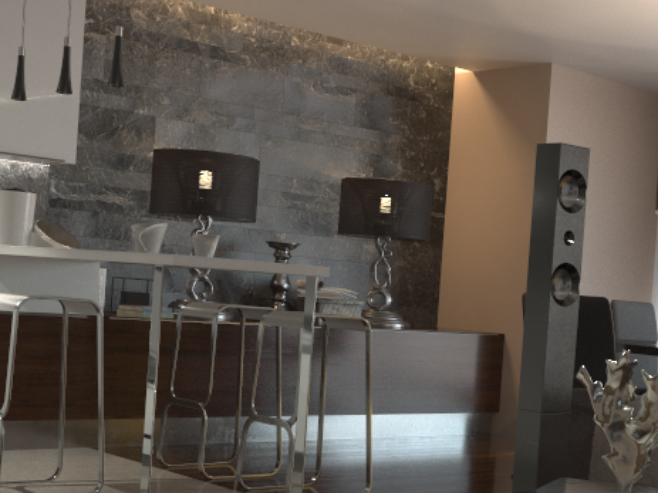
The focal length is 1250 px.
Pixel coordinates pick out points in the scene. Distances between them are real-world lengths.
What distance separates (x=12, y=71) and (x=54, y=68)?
223 millimetres

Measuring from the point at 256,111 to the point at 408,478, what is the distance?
2.84 meters

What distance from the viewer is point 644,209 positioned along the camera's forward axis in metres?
8.93

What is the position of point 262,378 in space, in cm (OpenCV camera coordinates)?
(-37, 75, 727)

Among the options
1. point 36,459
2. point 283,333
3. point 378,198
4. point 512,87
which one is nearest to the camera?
point 36,459

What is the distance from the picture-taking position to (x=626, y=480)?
223cm

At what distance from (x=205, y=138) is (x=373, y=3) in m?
1.42

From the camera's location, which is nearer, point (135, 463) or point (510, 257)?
point (135, 463)

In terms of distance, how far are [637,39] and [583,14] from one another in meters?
0.61

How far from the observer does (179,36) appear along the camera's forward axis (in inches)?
305

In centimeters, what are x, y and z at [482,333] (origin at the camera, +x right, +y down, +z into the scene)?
(101, 57, 825)

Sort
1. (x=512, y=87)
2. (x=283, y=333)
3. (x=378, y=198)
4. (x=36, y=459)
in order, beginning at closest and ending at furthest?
1. (x=36, y=459)
2. (x=283, y=333)
3. (x=378, y=198)
4. (x=512, y=87)

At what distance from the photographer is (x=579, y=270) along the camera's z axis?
2.69 m

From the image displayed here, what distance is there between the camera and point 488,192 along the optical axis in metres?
8.61

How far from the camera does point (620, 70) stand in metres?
8.22

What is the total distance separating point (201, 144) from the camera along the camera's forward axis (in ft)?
25.7

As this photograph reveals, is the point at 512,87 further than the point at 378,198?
Yes

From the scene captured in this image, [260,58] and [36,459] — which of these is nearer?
[36,459]

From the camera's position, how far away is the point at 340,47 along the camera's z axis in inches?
331

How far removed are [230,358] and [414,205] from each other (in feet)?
5.36

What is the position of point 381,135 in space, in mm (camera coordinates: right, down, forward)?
(366, -750, 8624)

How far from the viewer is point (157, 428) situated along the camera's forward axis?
6942mm

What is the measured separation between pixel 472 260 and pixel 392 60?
57.7 inches
